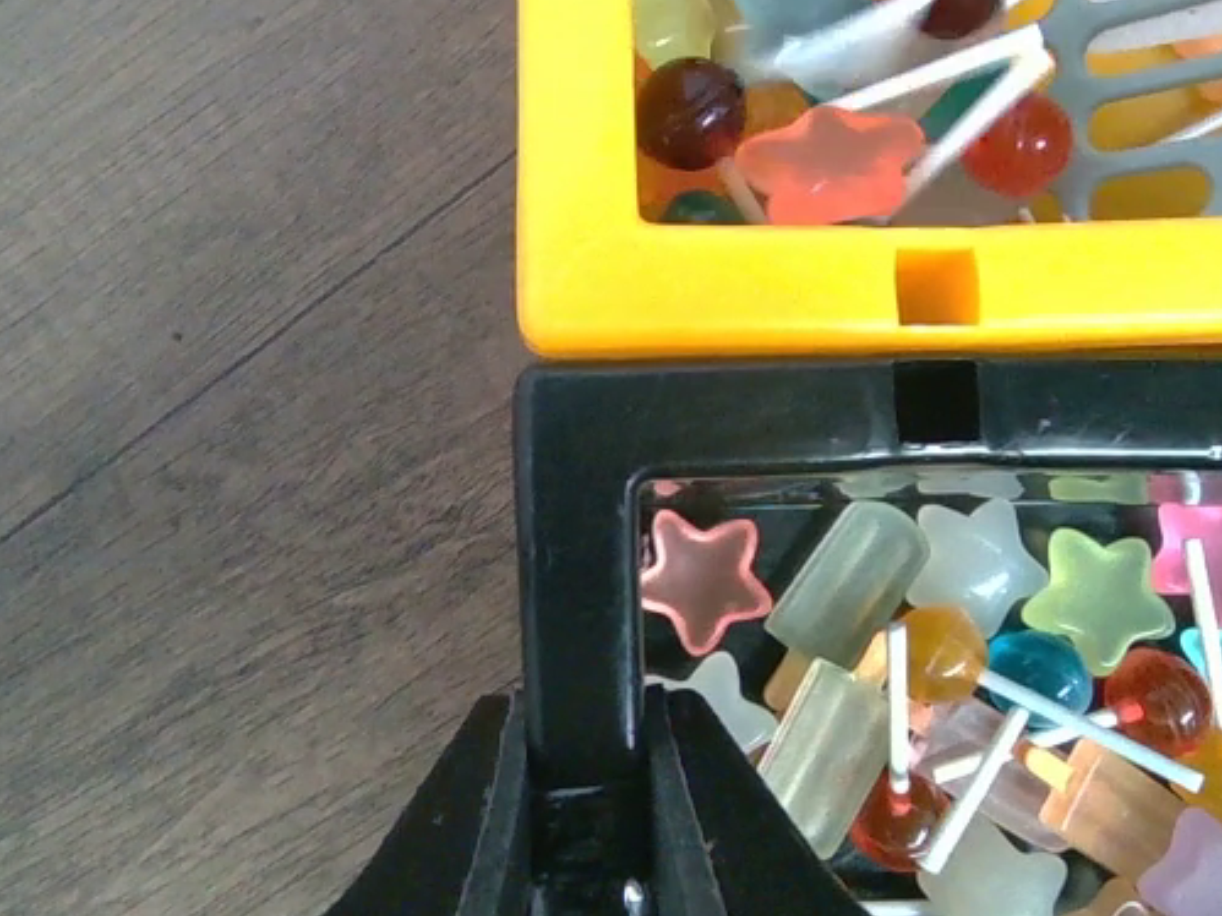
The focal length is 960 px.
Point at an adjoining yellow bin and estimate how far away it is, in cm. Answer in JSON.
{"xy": [775, 270], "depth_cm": 8.1}
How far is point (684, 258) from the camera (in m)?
0.082
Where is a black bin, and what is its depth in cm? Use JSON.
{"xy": [579, 540], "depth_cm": 8.0}
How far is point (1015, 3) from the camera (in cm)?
12.7
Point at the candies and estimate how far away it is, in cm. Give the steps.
Pixel: (1105, 593)
Opposite edges: (1049, 555), (1157, 636)
Span in pixels = sqrt((1157 - 1049)^2 + (636 - 555)^2) = 135 px
Actual span: about 1.7 cm
Depth = focal length * actual span / span in pixels = 960 * 1.7 / 135 = 12.1 cm
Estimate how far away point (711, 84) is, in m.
0.118
